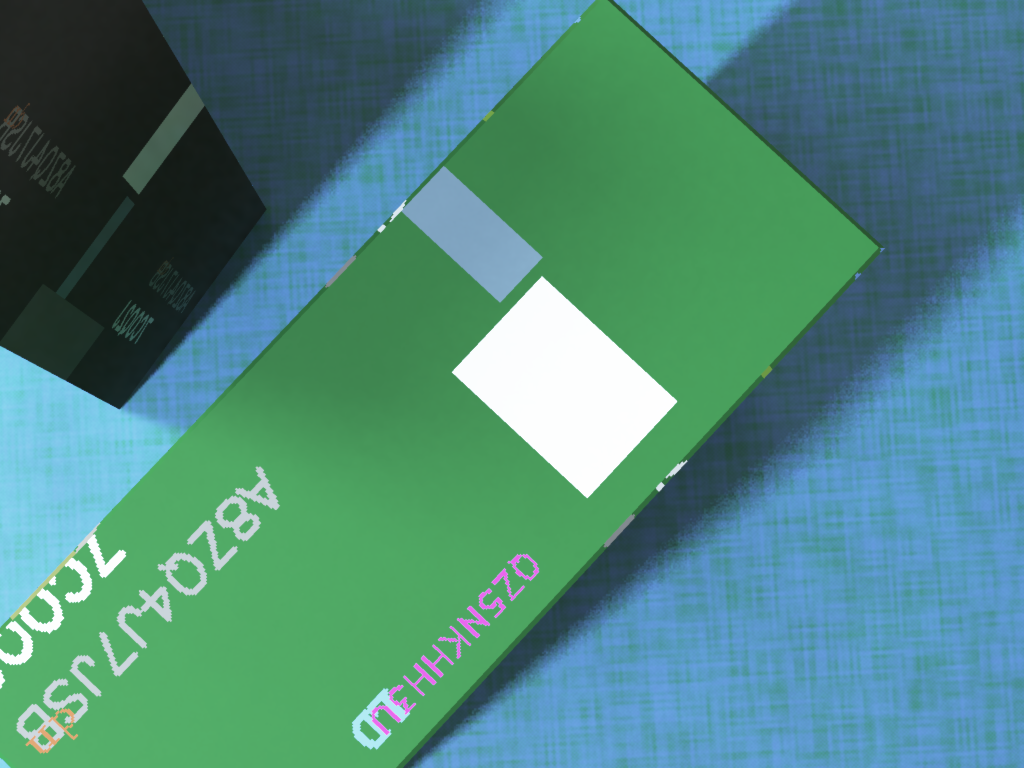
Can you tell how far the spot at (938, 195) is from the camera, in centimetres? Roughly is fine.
61
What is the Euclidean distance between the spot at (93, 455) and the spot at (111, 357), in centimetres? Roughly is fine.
5
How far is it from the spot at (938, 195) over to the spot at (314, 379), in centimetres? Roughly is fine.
27
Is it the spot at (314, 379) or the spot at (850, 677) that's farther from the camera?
spot at (850, 677)
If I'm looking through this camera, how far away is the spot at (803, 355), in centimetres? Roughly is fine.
61
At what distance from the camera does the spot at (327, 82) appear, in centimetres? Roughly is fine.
61
